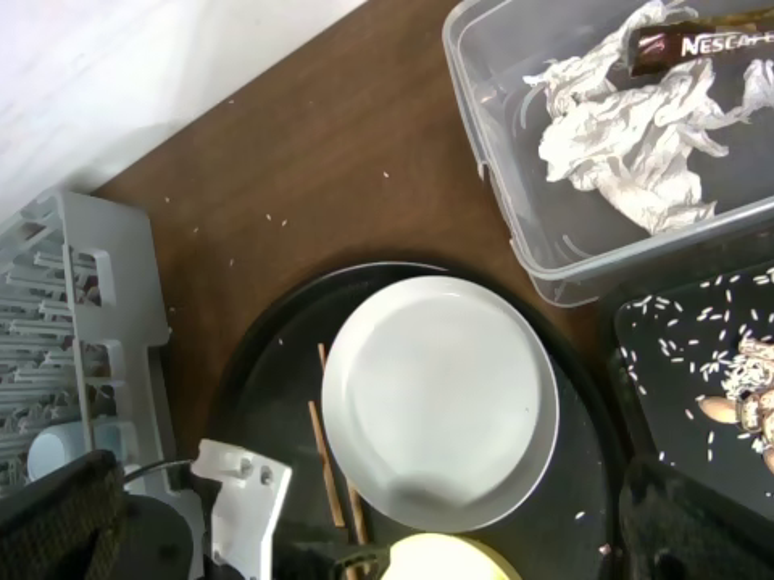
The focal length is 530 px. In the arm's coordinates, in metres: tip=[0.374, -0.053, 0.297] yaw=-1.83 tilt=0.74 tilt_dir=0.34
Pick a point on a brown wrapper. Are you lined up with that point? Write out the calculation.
Brown wrapper: pixel (711, 39)
Spot straight below the gripper: (573, 405)
Gap right in the picture ≈ 0.097 m
Gap up in the picture ≈ 0.220 m
Picture right, in the arm's axes = (cos(yaw), sin(yaw)) = (cos(-1.83), sin(-1.83)) = (-0.256, -0.967)
Picture up, in the arm's axes = (-sin(yaw), cos(yaw)) = (0.967, -0.256)
Move = gap right × picture right + gap up × picture up = 0.097 × (-0.256, -0.967) + 0.220 × (0.967, -0.256) = (0.188, -0.150) m
Goal = tip + move = (0.374, -0.053) + (0.188, -0.150) = (0.562, -0.203) m
Distance to move = √(0.188² + (-0.150)²) = 0.241 m
Lined up (within 0.02 m)? 0.241 ≥ 0.02, so no
